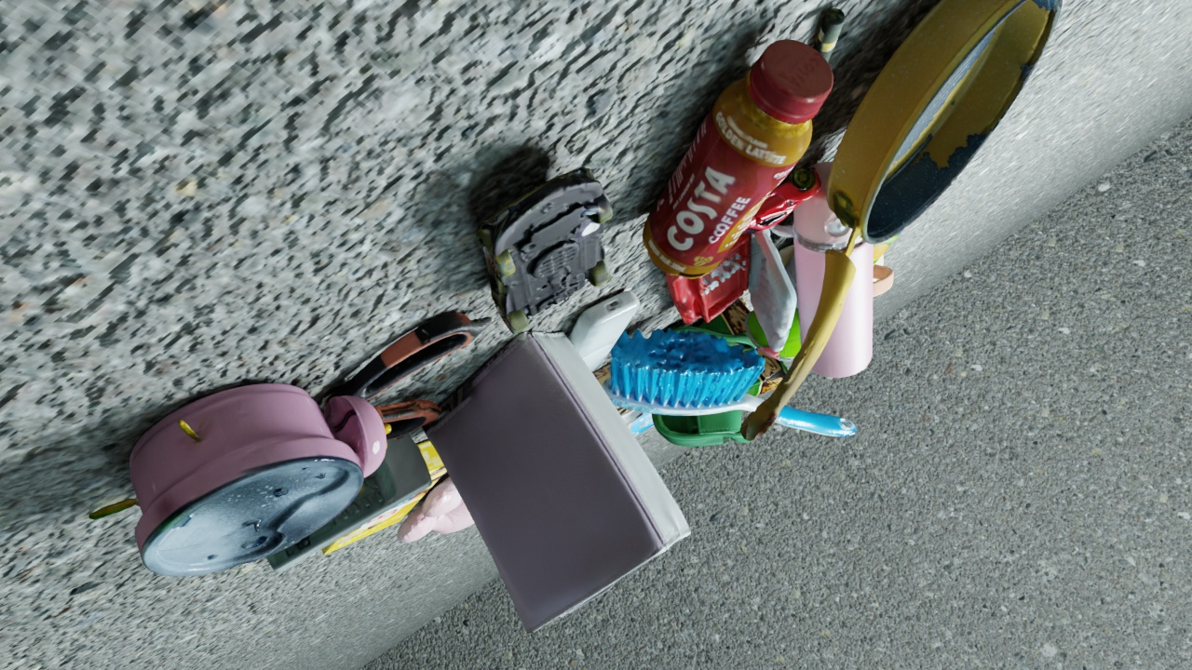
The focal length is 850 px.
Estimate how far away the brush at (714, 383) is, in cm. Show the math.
Edge pixels: (606, 391), (850, 421)
Real span across the view ≈ 25.3 cm
Span in pixels = √((850 - 606)² + (421 - 391)²) = 246 px
Depth = focal length · real span / span in pixels = 850 · 25.3 / 246 = 87.4 cm
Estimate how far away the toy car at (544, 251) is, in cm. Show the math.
Edge pixels: (489, 282), (612, 210)
Real span across the view ≈ 7.8 cm
Span in pixels = √((612 - 489)² + (282 - 210)²) = 143 px
Depth = focal length · real span / span in pixels = 850 · 7.8 / 143 = 46.4 cm
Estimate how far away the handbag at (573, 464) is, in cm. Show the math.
Edge pixels: (479, 368), (613, 582)
Real span across the view ≈ 20.3 cm
Span in pixels = √((613 - 479)² + (582 - 368)²) = 252 px
Depth = focal length · real span / span in pixels = 850 · 20.3 / 252 = 68.5 cm
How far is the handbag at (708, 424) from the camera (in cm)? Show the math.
Edge pixels: (704, 329), (704, 446)
Real span across the view ≈ 13.0 cm
Span in pixels = 446 - 329 = 117 px
Depth = focal length · real span / span in pixels = 850 · 13.0 / 117 = 94.4 cm
